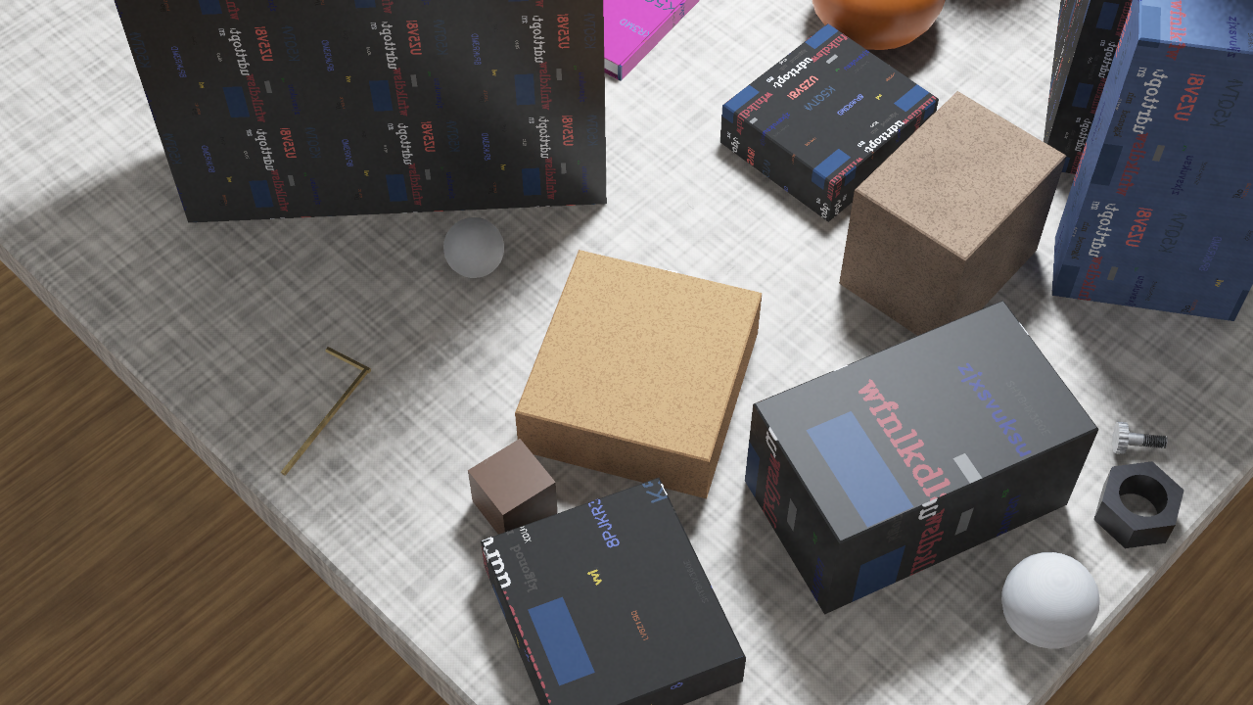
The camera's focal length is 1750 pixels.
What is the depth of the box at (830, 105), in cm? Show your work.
Actual size ≈ 8.5 cm
Edge pixels: (774, 182), (870, 53)
Apparent size = sqrt((870 - 774)^2 + (182 - 53)^2) = 161 px
Depth = focal length * actual size / apparent size = 1750 * 8.5 / 161 = 92.4 cm
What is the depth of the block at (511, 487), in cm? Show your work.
Actual size ≈ 3.4 cm
Edge pixels: (491, 455), (532, 521)
Apparent size = sqrt((532 - 491)^2 + (521 - 455)^2) = 78 px
Depth = focal length * actual size / apparent size = 1750 * 3.4 / 78 = 76.3 cm
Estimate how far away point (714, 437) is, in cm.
75.8
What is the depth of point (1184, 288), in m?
0.820
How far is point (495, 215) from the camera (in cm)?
87.1
